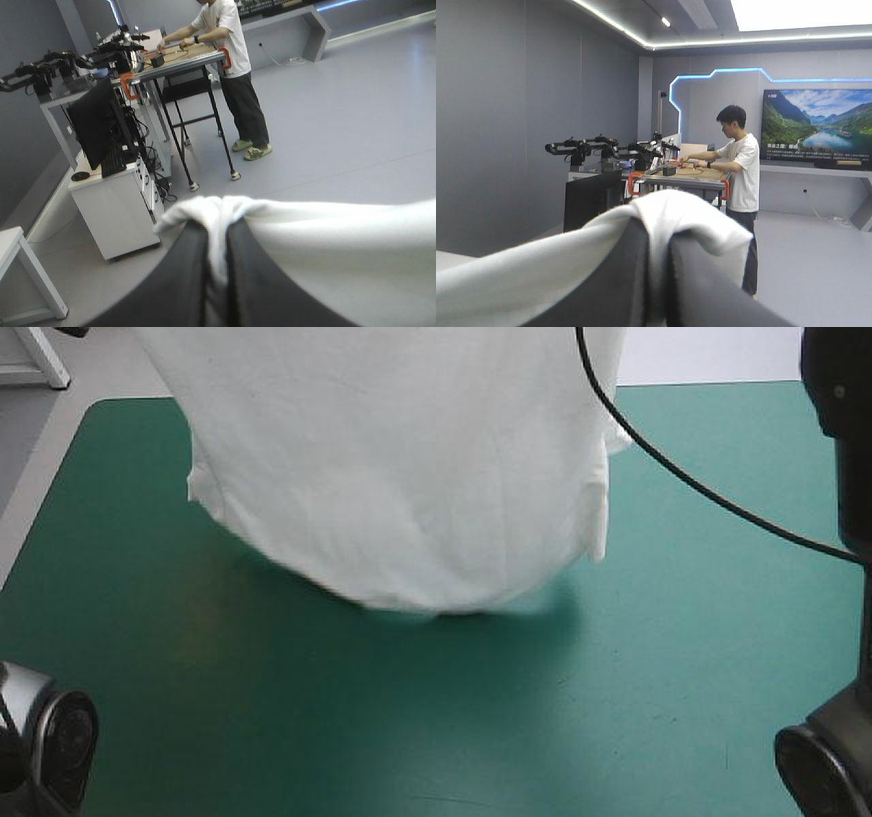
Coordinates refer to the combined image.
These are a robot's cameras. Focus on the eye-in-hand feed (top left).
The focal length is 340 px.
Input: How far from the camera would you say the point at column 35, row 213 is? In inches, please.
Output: 132.8 in.
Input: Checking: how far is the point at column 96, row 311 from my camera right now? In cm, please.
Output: 203.7 cm.
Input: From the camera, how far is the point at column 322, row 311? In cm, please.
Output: 6.3 cm.
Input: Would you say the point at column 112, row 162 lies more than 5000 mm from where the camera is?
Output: No.
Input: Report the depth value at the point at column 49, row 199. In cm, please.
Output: 359.7 cm.
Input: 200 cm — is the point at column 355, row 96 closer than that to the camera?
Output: No.
